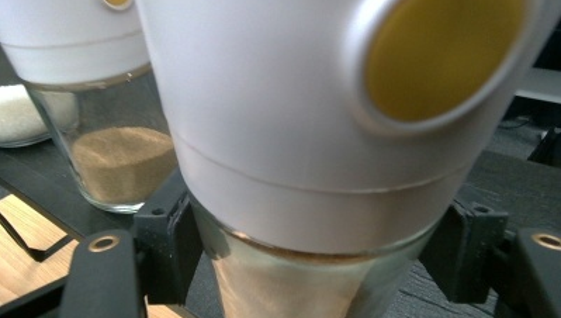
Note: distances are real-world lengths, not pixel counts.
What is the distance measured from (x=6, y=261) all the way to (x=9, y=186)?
0.883 ft

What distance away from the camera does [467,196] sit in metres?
0.077

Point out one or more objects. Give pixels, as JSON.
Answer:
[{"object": "tilted jar", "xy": [314, 199]}]

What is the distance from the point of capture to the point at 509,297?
66 millimetres

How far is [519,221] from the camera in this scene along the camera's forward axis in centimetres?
18.3

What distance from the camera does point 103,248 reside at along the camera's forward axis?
2.48 inches

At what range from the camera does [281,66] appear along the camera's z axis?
1.40 inches

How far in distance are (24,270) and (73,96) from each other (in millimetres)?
373

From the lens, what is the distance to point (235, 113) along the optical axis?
0.041 m

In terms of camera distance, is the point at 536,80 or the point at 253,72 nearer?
the point at 253,72

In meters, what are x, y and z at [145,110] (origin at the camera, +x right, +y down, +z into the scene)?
(-0.063, -0.023, 0.141)

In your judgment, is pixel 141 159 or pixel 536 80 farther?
pixel 536 80

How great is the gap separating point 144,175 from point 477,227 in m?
0.144

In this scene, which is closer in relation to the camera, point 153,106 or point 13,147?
point 153,106

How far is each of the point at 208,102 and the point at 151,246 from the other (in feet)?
0.141

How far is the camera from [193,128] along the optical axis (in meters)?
0.048

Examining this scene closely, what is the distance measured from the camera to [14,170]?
0.206m

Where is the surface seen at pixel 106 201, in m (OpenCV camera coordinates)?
(-0.095, 0.023, 0.163)
